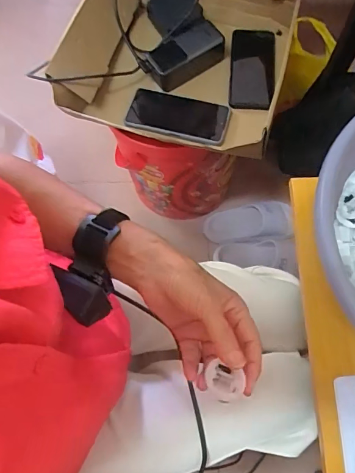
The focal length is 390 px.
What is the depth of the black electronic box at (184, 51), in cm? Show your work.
Edges: (150, 76), (222, 35)
Real size ≈ 14.1 cm
Apparent size = √((222 - 150)² + (76 - 35)²) = 83 px
Distance from the camera = focal length × real size / apparent size = 390 × 14.1 / 83 = 66.3 cm
